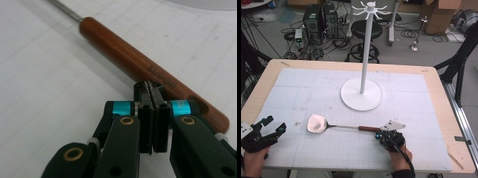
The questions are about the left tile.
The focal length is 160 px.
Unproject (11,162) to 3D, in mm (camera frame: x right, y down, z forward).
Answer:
(-64, 45, 102)

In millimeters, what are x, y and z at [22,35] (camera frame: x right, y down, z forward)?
(-86, -48, 150)

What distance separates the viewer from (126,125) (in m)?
0.065

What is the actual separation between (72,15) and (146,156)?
0.464ft

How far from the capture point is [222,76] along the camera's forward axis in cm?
12.0

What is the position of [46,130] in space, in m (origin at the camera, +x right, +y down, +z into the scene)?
(-0.047, 0.028, 0.109)

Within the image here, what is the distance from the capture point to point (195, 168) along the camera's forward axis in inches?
2.02

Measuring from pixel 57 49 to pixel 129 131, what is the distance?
0.357 ft

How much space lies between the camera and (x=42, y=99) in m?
0.120

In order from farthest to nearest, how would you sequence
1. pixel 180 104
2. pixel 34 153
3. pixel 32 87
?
pixel 32 87 → pixel 34 153 → pixel 180 104

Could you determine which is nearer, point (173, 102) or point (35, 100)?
point (173, 102)

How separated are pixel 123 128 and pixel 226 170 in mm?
36

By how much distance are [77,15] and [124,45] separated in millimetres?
69

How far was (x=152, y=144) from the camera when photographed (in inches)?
3.16

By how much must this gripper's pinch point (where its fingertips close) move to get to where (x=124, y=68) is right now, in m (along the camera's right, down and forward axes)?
(-0.013, -0.022, 0.009)

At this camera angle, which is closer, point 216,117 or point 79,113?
point 216,117

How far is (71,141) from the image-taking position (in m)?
0.105

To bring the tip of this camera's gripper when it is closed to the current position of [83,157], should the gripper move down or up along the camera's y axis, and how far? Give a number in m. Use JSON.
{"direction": "down", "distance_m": 0.017}

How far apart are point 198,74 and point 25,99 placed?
131 mm

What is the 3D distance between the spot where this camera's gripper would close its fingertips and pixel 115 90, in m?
0.022

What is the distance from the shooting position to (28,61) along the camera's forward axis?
136mm

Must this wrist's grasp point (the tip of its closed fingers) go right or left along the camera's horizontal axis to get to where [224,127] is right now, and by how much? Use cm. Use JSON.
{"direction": "right", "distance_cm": 4.0}

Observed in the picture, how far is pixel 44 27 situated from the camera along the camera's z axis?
0.154 meters

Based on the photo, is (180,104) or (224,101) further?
(224,101)

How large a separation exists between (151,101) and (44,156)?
0.243ft

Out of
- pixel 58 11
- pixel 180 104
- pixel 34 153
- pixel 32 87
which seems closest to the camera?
pixel 180 104

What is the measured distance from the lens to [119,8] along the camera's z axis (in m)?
0.161
